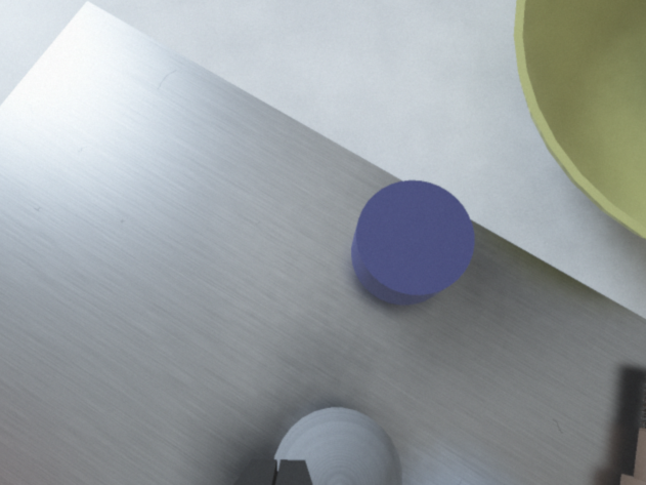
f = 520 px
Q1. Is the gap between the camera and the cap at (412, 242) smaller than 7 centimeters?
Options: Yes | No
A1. No

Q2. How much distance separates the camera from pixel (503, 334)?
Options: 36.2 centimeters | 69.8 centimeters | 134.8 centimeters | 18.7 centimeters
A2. 18.7 centimeters

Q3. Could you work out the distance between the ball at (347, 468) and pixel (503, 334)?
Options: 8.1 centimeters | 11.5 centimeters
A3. 8.1 centimeters

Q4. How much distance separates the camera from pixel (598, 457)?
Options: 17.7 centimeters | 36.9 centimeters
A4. 17.7 centimeters

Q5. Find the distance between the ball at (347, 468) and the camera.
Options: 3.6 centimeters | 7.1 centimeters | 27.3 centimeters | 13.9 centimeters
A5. 13.9 centimeters

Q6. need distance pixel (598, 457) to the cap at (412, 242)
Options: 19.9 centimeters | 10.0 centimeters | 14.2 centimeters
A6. 10.0 centimeters

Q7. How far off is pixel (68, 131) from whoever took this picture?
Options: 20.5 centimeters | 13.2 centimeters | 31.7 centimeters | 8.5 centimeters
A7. 20.5 centimeters

